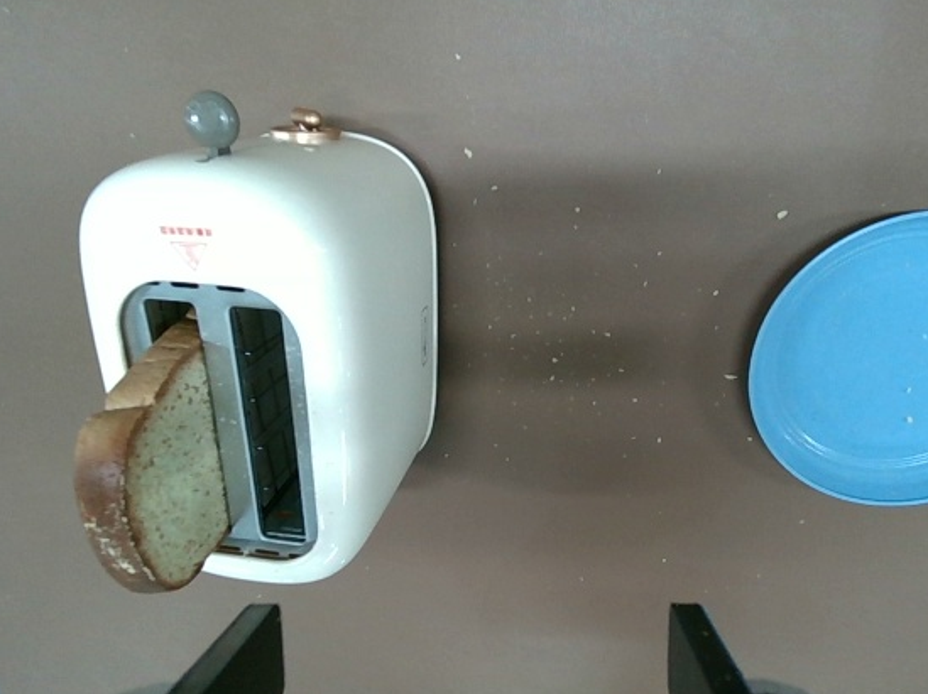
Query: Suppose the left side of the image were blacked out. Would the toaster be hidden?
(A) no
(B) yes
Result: B
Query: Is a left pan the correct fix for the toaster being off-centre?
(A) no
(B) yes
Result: B
